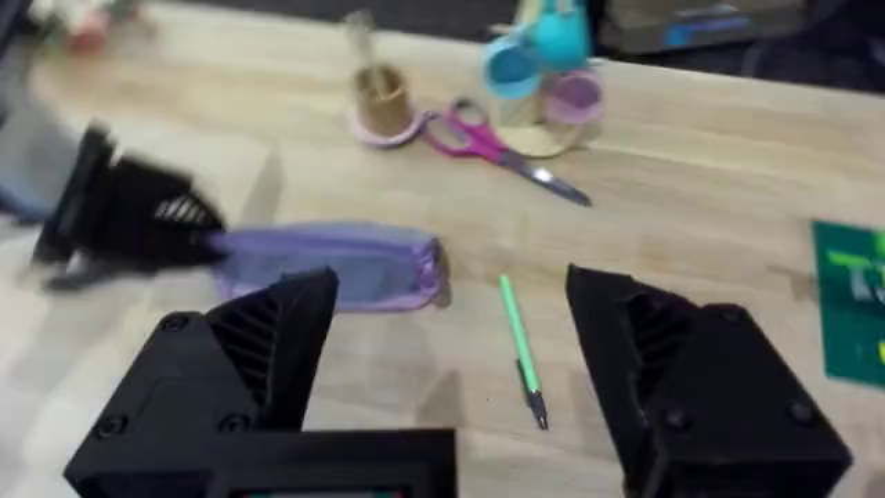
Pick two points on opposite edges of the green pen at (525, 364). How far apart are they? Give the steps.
Real size: about 14.6 cm
Edges: (502, 274), (542, 429)
Size in the image = sqrt((542 - 502)^2 + (429 - 274)^2) = 160 px
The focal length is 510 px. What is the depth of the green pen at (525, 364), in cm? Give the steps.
Distance from the camera = focal length * real size / size in the image = 510 * 14.6 / 160 = 46.5 cm
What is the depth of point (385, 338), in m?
0.48
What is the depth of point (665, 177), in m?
0.55
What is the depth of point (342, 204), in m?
0.54
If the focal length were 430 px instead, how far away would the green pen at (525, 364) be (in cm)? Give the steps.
Distance from the camera = focal length * real size / size in the image = 430 * 14.6 / 160 = 39.2 cm
